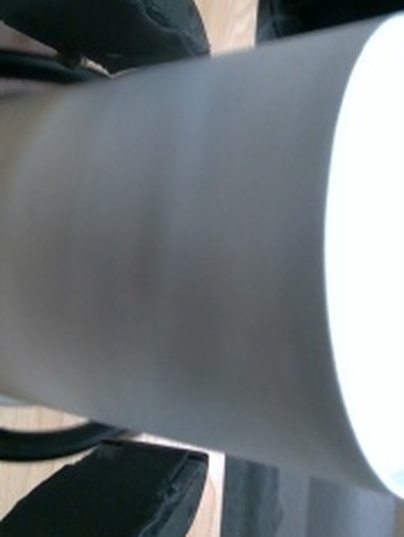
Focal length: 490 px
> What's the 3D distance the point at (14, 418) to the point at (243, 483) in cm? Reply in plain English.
Around 129 cm, point to point.
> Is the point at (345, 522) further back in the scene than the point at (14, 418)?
Yes.
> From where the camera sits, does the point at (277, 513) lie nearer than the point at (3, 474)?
No.
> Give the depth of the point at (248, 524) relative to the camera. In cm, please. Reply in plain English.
Around 142 cm.
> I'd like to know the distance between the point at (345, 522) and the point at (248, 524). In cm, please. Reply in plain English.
About 56 cm, straight-line.
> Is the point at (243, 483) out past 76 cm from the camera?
Yes.
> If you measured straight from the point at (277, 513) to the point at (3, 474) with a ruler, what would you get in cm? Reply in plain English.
Around 145 cm, point to point.
